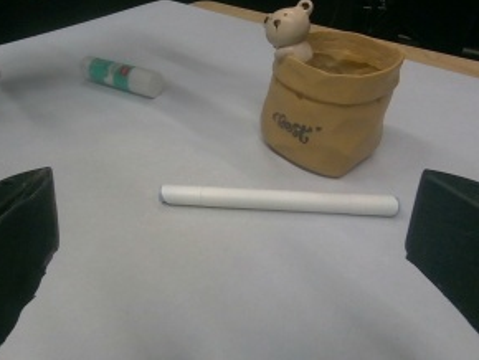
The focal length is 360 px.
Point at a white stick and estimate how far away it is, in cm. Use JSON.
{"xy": [179, 195], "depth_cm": 22.8}
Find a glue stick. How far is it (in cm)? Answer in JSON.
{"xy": [134, 80], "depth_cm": 34.7}
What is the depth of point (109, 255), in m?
0.206
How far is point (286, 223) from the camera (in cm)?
21.6
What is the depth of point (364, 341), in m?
0.159
